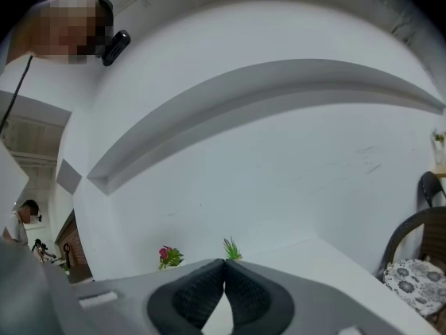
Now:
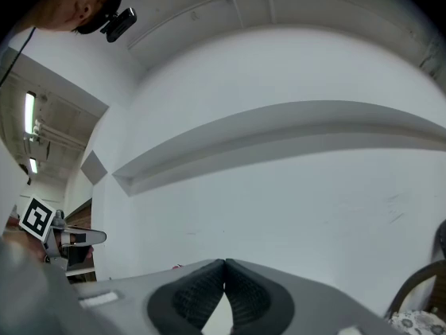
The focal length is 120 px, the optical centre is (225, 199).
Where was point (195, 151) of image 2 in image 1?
[161, 134]
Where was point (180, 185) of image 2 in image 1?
[153, 170]
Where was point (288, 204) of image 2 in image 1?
[257, 167]
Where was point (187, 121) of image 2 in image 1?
[147, 105]
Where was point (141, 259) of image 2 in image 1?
[131, 253]
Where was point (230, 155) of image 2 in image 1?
[195, 131]
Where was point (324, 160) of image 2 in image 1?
[289, 120]
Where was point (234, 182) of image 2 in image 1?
[202, 156]
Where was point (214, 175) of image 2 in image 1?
[182, 153]
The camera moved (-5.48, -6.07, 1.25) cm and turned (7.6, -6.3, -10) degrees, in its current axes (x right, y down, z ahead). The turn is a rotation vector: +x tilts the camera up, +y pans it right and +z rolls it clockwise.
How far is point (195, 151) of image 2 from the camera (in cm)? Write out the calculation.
In image 1: (161, 134)
Lens distortion: too large to triangulate
Estimated depth: about 64.1 cm
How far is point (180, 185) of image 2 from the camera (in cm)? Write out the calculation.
In image 1: (153, 170)
Lens distortion: too large to triangulate
Estimated depth: about 64.2 cm
